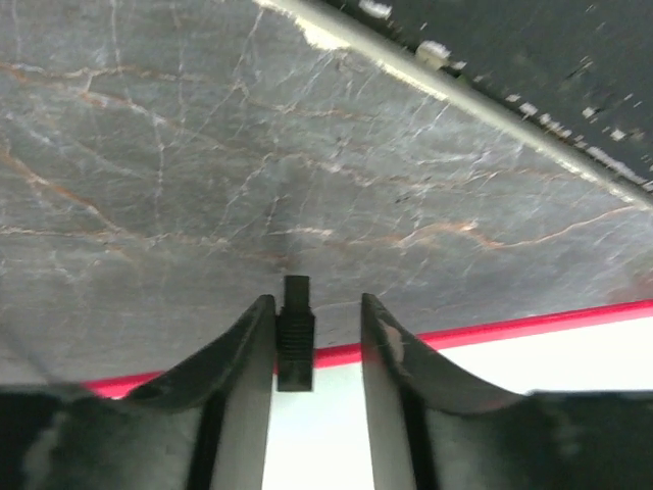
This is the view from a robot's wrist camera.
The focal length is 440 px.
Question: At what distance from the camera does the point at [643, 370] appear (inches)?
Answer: 7.3 in or so.

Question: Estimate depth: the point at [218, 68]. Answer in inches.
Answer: Somewhere near 4.3 in.

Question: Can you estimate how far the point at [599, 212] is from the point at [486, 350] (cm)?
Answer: About 8.4 cm apart.

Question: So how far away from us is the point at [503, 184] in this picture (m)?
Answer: That's 0.165 m.

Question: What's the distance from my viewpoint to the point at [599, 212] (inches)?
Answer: Approximately 7.6 in.

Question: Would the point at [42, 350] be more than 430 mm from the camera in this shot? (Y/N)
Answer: N

